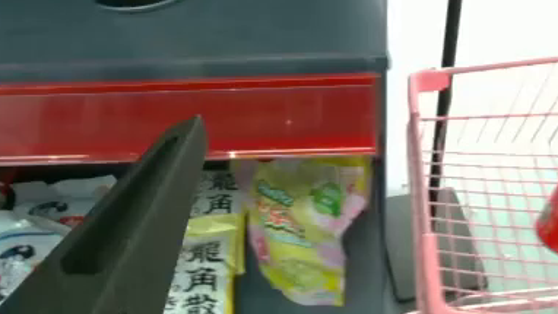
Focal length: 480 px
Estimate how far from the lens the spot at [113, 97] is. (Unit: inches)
Roughly 9.0 inches.
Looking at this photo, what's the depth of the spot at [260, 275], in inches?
Roughly 23.0 inches.
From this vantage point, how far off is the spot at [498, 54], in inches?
Roughly 65.2 inches.
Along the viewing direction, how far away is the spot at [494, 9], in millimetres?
Roughly 1845 millimetres.
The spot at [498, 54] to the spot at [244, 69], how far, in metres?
Roughly 1.689 metres.
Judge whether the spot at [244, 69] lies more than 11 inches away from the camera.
No.
